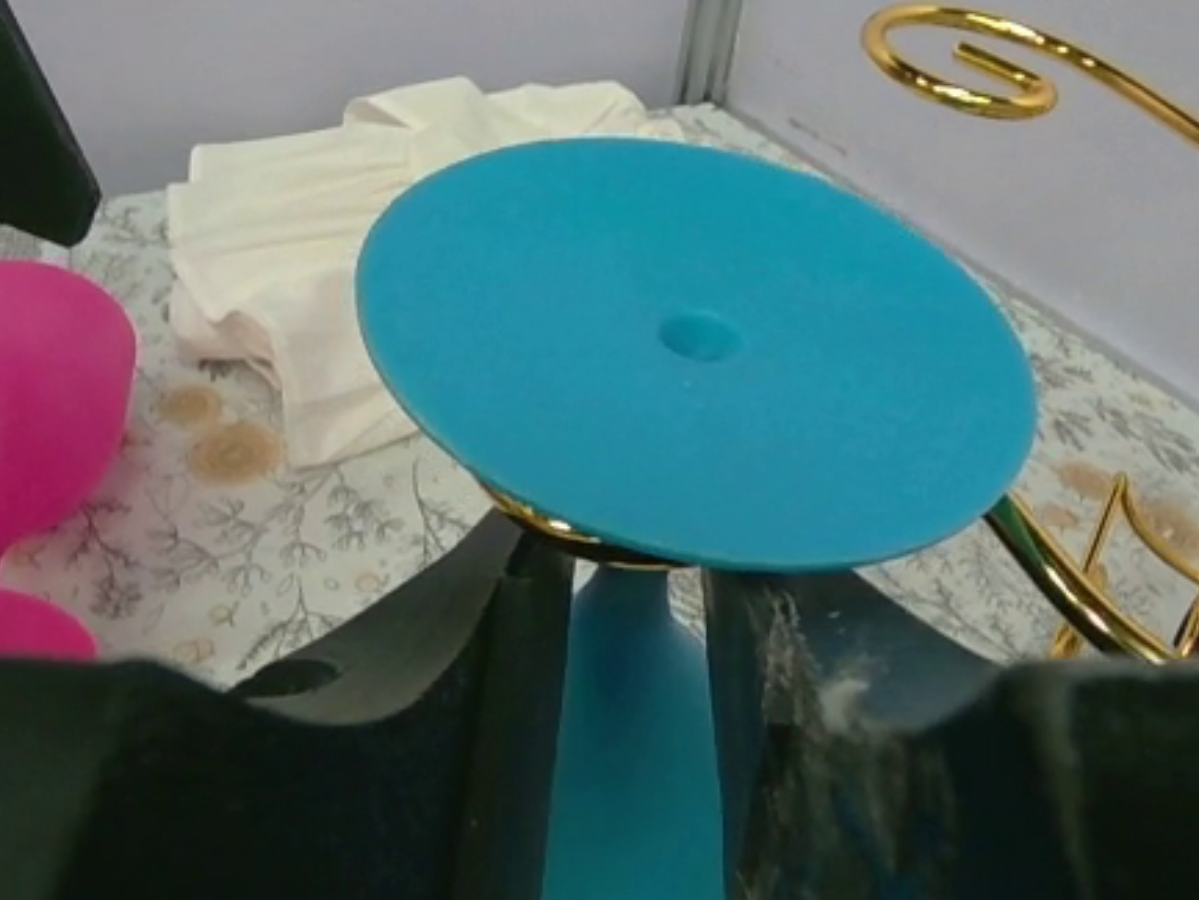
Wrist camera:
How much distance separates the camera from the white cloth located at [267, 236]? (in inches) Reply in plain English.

It's roughly 21.5 inches from the lens.

